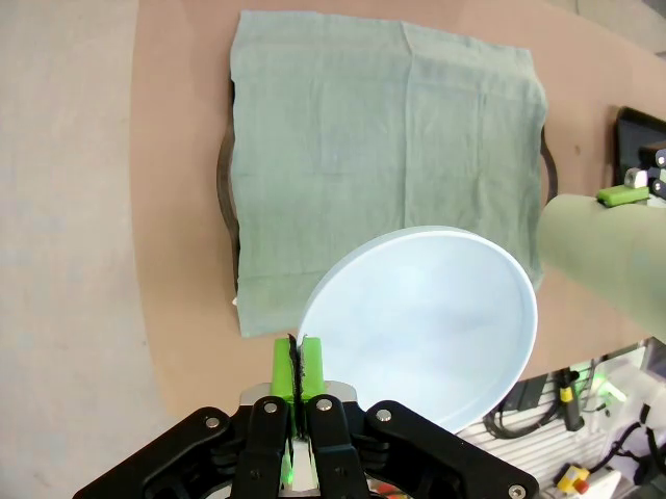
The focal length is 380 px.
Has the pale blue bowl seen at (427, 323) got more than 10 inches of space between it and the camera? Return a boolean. false
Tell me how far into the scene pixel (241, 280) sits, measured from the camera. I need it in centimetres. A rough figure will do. about 41 centimetres
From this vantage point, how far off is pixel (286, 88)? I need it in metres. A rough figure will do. about 0.39 metres
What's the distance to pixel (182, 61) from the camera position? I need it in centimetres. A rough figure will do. about 37 centimetres
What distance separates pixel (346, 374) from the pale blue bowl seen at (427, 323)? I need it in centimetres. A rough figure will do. about 5 centimetres
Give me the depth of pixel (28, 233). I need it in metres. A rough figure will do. about 0.94 metres
